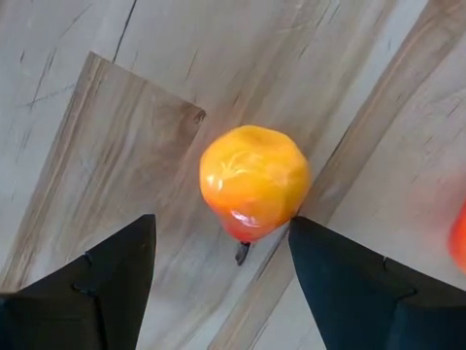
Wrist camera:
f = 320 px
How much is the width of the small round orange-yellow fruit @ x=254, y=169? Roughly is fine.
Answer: About 3 centimeters.
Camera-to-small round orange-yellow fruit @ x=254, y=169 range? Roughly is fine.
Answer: About 8 centimeters.
